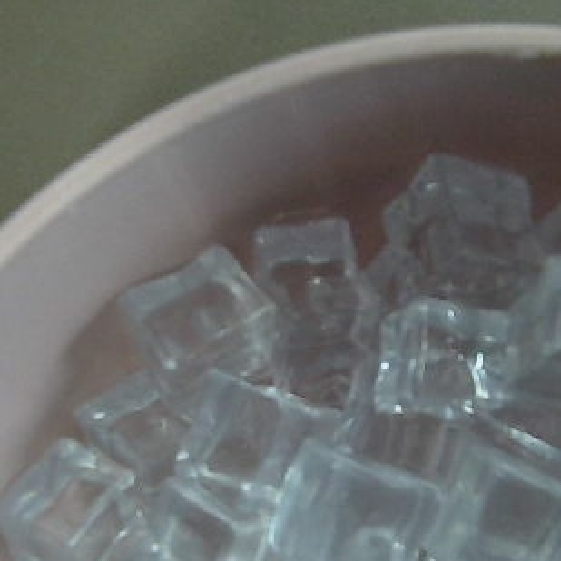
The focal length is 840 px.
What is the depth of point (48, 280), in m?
0.125
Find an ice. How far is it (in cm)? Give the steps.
Pixel: (353, 520)
Edge pixels: (284, 501), (420, 546)
Size in the image = √((420 − 284)² + (546 − 501)²) = 143 px
Physical size ≈ 2.7 cm
Depth = focal length × physical size / size in the image = 840 × 2.7 / 143 = 15.9 cm
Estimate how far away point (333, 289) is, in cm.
16.8
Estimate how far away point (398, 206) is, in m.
0.160
